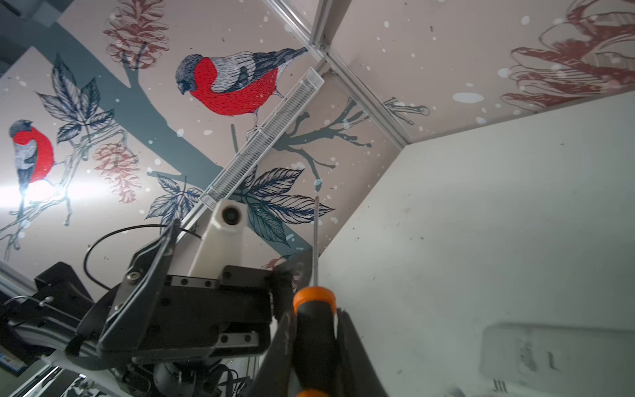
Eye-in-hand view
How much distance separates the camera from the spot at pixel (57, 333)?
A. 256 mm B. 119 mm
A.
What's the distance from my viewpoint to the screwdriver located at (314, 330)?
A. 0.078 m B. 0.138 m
A.
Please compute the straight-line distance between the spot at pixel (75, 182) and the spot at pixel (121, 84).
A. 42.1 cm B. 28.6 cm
B.
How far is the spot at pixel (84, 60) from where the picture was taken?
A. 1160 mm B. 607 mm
B.
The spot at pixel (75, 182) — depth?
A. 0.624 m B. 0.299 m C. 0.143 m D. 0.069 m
A.
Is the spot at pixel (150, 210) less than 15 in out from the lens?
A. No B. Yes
A.
